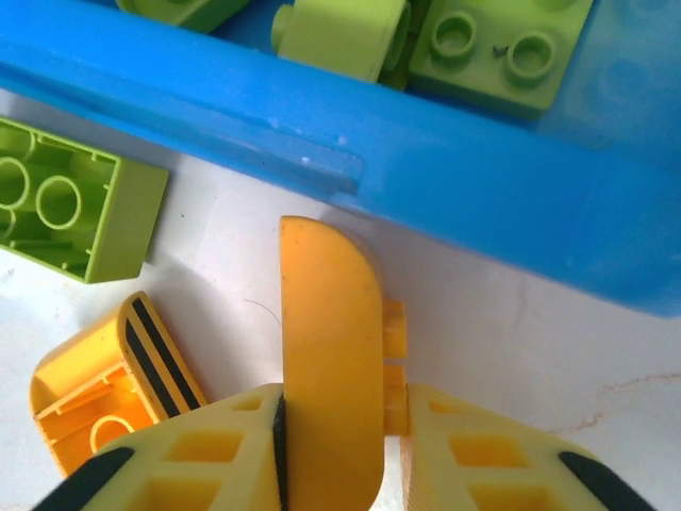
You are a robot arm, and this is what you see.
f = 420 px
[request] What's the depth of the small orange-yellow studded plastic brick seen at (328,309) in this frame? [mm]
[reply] It's 79 millimetres away.
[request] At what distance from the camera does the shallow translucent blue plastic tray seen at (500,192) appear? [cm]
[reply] Maybe 4.8 centimetres.
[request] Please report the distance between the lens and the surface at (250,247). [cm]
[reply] Approximately 11.4 centimetres.
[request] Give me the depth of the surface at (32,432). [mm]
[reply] Estimated at 130 millimetres.
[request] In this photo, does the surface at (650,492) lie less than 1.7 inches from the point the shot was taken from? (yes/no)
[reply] No.
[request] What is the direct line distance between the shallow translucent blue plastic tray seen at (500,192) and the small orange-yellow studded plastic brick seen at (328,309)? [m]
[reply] Estimated: 0.041 metres.
